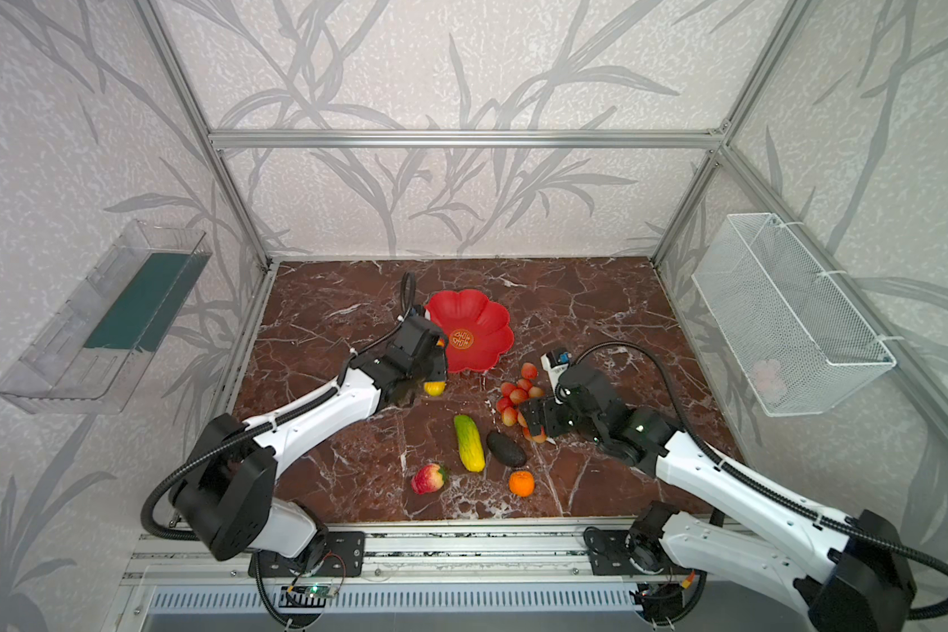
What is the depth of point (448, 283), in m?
1.18
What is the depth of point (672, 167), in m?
1.05
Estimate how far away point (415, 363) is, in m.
0.66
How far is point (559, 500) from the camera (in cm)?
81.9
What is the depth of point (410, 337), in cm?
65.4
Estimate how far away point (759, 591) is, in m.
0.53
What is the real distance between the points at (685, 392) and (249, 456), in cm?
94.0
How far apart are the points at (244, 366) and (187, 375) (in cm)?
12.7
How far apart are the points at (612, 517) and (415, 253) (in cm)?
83.3
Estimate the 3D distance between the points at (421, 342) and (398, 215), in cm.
59.3
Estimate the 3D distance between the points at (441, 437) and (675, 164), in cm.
88.2
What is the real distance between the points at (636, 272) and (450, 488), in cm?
81.2
